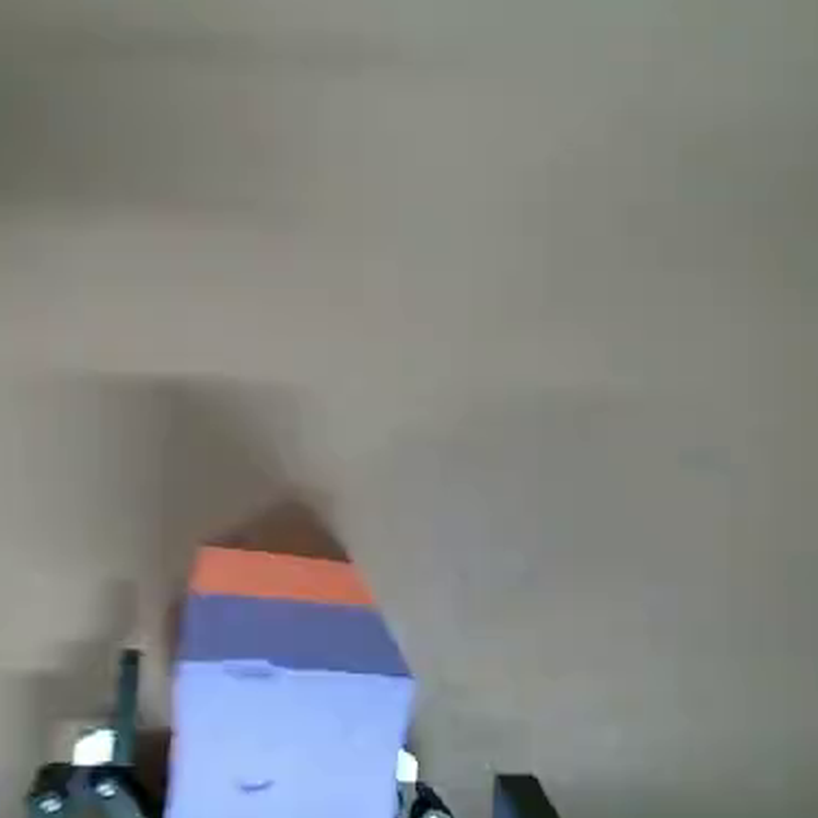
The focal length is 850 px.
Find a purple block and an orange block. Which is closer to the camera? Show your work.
Purple block: pixel (296, 690), depth ≈ 19.8 cm
Orange block: pixel (241, 574), depth ≈ 28.1 cm
Comparison: 19.8 < 28.1
Answer: purple block
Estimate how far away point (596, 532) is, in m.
0.331
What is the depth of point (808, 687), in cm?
34.9
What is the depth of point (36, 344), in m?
0.303
